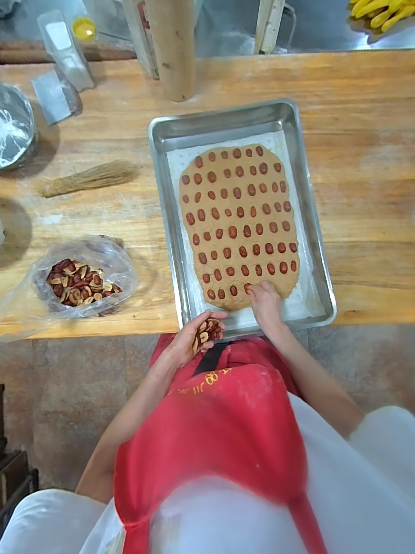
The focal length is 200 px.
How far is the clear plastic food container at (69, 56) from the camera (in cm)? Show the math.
Opposite edges: (44, 13), (85, 89)
True size across the view ≈ 23.2 cm
Apparent size = √((85 − 44)² + (89 − 13)²) = 86 px
Distance = focal length × true size ÷ apparent size = 200 × 23.2 ÷ 86 = 54.0 cm
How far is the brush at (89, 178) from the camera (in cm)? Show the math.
Opposite edges: (39, 192), (137, 167)
True size across the view ≈ 27.2 cm
Apparent size = √((137 − 39)² + (192 − 167)²) = 101 px
Distance = focal length × true size ÷ apparent size = 200 × 27.2 ÷ 101 = 53.9 cm
